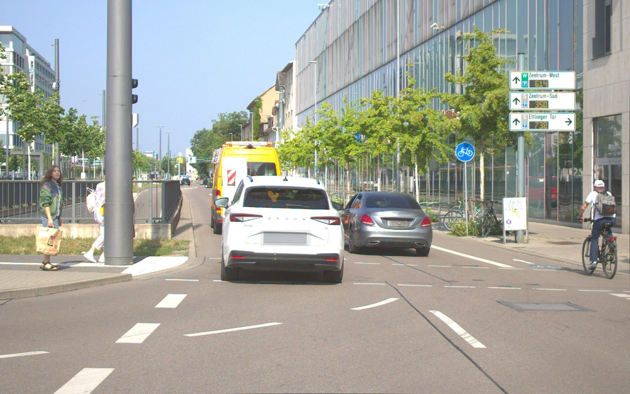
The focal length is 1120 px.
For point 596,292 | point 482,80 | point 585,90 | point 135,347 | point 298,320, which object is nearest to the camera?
point 135,347

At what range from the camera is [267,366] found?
971 centimetres

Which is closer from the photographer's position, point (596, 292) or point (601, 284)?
point (596, 292)

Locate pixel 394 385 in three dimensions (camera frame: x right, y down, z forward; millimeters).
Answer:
(644, 1506, 8848)

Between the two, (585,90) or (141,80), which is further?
(585,90)

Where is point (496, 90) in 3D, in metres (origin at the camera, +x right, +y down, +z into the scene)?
(5.90, -3.25, 36.06)

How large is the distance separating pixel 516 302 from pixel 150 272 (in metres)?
6.11

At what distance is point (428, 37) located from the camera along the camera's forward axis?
6323cm

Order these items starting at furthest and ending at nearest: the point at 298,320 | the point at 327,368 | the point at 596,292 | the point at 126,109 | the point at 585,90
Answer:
the point at 585,90
the point at 126,109
the point at 596,292
the point at 298,320
the point at 327,368

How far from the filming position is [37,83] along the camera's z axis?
44495 millimetres

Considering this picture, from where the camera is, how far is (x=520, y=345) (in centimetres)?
1134

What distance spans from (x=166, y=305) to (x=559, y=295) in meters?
6.16

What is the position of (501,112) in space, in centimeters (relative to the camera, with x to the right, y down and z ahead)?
(586, -249, 3488)

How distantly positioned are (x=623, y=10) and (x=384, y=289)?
2015cm

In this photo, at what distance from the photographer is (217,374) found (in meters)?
9.29

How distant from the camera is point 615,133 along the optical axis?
99.9ft

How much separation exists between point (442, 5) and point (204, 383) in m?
52.9

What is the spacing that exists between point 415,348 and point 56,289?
18.9 feet

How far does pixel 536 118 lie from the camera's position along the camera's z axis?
100ft

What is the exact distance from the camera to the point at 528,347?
445 inches

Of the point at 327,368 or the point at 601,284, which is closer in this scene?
the point at 327,368

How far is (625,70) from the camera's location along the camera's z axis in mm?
33764

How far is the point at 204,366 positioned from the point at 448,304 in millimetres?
5759
